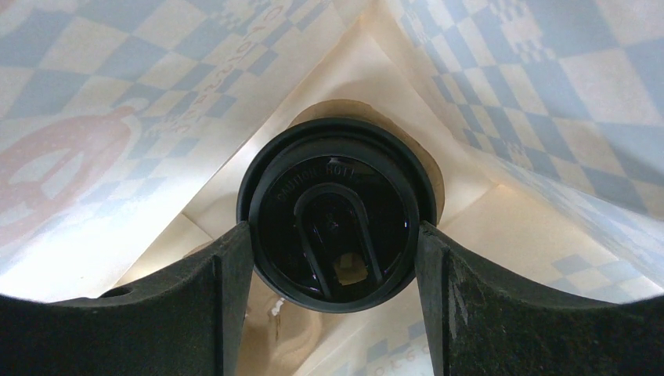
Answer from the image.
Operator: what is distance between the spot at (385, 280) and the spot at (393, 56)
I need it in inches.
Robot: 5.5 in
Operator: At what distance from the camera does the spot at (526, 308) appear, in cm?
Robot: 6.0 cm
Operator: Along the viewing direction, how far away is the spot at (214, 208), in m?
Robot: 0.247 m
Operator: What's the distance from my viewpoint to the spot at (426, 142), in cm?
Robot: 23.4 cm
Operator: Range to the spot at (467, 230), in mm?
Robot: 242 mm
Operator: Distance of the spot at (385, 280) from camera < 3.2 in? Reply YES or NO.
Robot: NO
